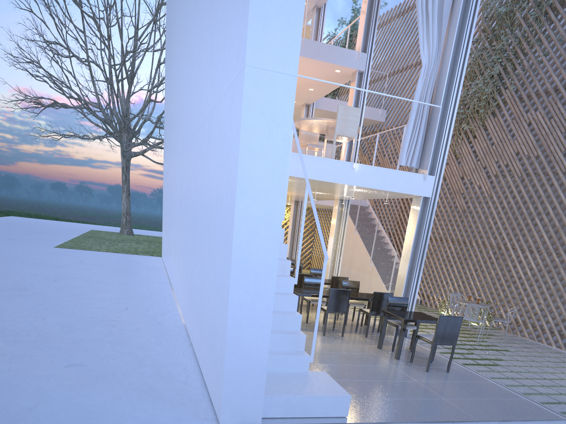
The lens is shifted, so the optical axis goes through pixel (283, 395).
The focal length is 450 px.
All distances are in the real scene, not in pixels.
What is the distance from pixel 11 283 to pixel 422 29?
4.37 meters

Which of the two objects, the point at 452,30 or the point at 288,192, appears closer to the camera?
the point at 452,30

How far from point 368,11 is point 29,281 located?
15.4 feet

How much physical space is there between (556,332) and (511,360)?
1.19 meters

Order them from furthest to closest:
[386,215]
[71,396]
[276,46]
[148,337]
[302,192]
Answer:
1. [386,215]
2. [302,192]
3. [148,337]
4. [71,396]
5. [276,46]

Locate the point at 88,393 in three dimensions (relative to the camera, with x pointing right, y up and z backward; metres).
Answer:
(-0.96, 0.00, -2.25)

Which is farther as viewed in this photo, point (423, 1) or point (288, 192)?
point (288, 192)

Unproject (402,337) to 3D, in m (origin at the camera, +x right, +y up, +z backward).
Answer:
(0.91, 0.43, -3.44)

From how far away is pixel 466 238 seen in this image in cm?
576

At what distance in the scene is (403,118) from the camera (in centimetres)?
688

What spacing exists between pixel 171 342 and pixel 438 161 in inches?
105

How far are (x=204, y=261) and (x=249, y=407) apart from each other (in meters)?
1.02

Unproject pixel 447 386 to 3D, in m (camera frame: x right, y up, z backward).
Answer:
(1.09, 0.05, -3.00)

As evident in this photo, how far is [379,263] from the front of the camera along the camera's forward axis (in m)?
6.82

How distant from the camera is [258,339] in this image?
1960mm

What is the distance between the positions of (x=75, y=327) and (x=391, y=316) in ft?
7.87

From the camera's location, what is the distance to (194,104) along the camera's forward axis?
125 inches

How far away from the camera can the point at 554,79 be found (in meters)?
4.62

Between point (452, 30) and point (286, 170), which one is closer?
point (286, 170)

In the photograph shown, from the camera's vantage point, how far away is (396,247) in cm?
706

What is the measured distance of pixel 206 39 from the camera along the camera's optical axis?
2565 millimetres

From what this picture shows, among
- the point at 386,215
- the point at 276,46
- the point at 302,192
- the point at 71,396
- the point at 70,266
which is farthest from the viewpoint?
the point at 386,215

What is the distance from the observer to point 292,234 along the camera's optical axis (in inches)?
292
